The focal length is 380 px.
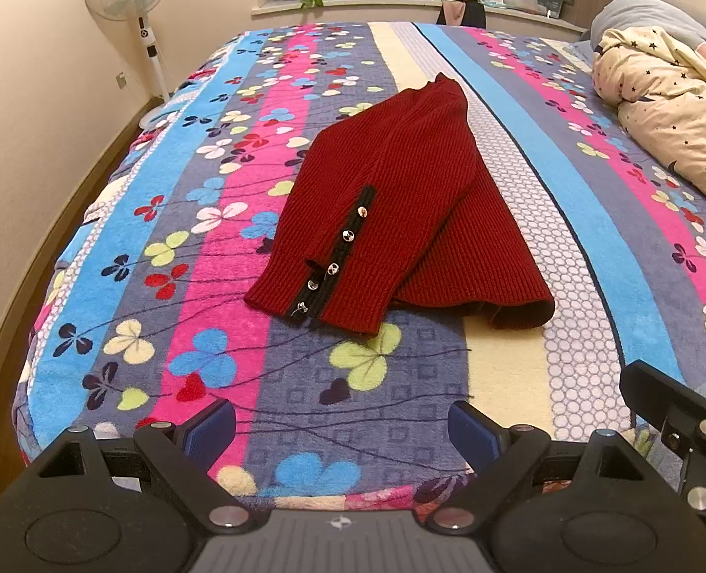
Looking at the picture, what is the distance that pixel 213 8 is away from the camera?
159.5 centimetres

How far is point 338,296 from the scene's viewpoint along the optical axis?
39.2 centimetres

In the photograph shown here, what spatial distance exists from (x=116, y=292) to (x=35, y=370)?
0.160 m

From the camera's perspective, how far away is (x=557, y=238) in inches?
19.08

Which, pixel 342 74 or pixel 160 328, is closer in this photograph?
pixel 160 328

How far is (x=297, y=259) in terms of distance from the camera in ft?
1.451

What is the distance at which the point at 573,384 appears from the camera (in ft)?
1.155

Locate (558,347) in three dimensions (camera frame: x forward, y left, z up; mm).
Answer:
(376, -228, -64)

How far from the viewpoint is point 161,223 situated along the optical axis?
20.67 inches

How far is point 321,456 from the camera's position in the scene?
0.321 m

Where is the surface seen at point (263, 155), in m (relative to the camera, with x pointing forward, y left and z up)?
(0.641, 0.157, 0.236)

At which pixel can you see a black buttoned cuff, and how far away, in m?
[334, 263], 0.400 m

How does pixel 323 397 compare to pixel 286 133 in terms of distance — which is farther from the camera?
pixel 286 133

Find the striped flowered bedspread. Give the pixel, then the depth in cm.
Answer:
(211, 278), 44.8 cm

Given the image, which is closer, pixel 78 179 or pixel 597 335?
pixel 597 335

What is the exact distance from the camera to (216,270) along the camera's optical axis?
45.7 cm

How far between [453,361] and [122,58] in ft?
7.550

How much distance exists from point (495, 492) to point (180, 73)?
2.437m

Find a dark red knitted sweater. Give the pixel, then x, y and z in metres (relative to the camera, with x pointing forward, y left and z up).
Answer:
(406, 217), at (0.437, -0.062, 0.081)

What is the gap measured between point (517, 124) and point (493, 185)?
33.5 cm
